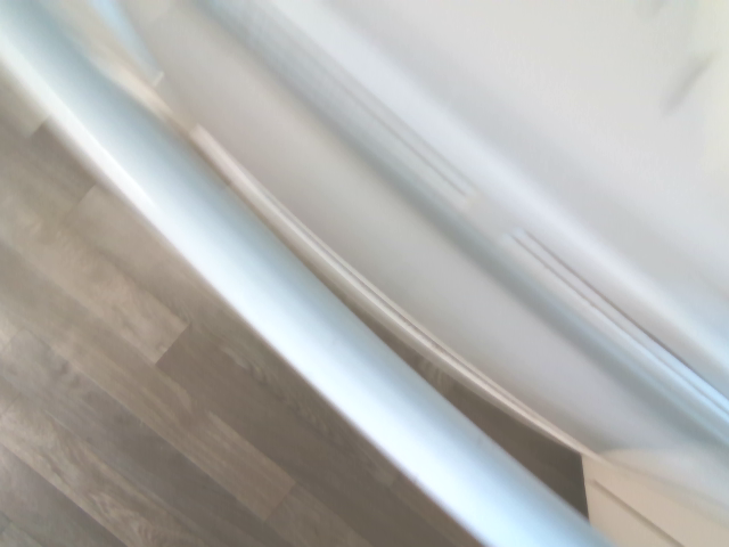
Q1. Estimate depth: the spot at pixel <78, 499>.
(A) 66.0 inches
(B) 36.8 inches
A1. B

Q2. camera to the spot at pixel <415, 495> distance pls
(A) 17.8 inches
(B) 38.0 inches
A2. B

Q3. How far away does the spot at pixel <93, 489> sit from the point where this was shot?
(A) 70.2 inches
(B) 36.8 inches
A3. B

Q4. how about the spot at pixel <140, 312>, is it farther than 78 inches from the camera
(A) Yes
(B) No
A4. B

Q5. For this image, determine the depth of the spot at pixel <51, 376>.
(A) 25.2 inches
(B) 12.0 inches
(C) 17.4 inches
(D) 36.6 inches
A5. D

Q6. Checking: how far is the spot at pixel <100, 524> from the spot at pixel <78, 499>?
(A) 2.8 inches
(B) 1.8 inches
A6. B

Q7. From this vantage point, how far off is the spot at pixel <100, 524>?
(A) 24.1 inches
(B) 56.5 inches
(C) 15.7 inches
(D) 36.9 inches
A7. D

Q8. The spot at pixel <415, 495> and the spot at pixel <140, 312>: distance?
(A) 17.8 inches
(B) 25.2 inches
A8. A

